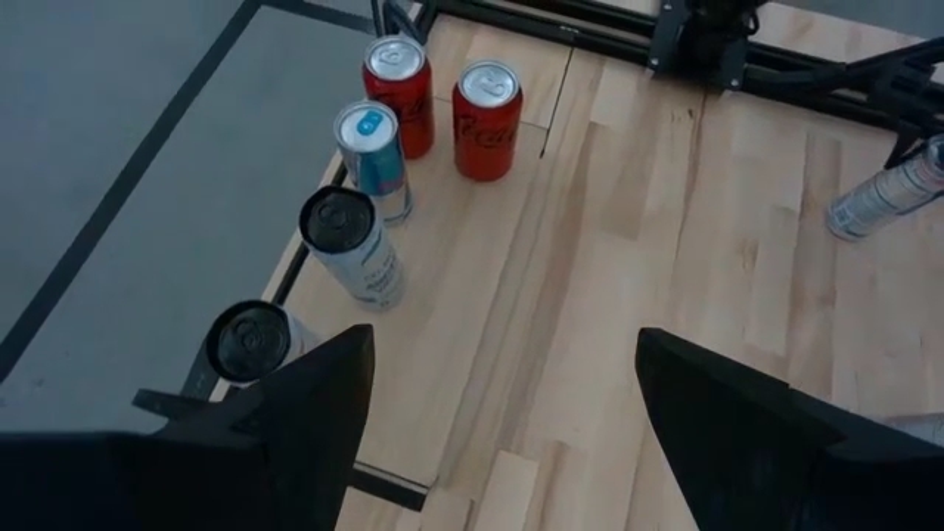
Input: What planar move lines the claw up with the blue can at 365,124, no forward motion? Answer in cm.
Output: Left by 10.3 centimetres and up by 3.4 centimetres
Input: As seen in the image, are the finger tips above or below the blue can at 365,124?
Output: Below
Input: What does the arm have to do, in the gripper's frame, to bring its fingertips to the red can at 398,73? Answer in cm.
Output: Left by 8.1 centimetres, up by 7.6 centimetres and forward by 37.0 centimetres
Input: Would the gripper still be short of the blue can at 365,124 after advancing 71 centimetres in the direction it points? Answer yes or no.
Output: No
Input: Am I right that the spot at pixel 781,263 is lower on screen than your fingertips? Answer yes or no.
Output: No
